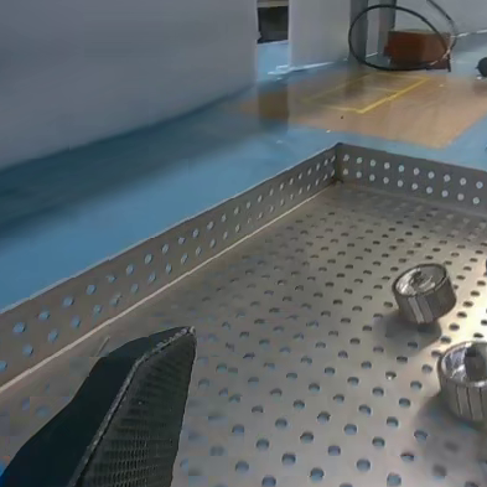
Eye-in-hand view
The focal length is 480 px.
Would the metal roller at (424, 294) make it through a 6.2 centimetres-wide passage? Yep.
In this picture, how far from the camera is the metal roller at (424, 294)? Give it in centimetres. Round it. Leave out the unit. 28
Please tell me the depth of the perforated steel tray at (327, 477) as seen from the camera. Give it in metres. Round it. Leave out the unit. 0.21
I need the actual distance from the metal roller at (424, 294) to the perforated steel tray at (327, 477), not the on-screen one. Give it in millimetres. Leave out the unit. 122
